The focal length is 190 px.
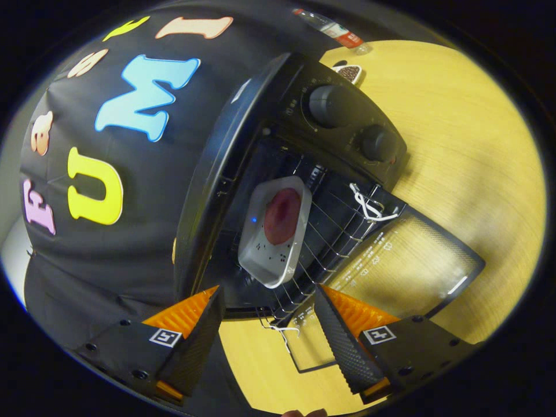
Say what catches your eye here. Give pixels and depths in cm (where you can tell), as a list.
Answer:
- black toaster oven (244, 145): 10.8 cm
- plastic bottle (337, 30)
- wire rack (336, 231)
- white tray (266, 259): 27.4 cm
- light wooden table (464, 145)

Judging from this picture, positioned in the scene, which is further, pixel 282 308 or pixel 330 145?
pixel 282 308

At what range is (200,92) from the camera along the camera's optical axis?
431 mm

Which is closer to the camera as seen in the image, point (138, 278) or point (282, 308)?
point (282, 308)

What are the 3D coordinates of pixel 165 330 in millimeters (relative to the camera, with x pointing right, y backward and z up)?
(-55, -59, -70)

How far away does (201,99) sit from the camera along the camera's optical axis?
0.445 m

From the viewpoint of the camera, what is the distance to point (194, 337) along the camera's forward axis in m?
0.064

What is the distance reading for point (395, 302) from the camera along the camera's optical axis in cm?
14.1

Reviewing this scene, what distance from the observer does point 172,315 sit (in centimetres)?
8.1

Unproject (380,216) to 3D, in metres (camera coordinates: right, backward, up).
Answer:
(0.095, -0.153, -0.008)

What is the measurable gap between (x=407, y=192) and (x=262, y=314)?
270 millimetres

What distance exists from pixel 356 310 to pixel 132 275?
887 mm

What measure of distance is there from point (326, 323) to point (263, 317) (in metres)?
0.169

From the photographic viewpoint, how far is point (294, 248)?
23.0 cm

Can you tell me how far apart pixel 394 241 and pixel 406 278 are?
52mm

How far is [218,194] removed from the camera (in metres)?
0.120

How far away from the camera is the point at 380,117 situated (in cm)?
12.5

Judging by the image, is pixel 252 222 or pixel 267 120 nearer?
pixel 267 120
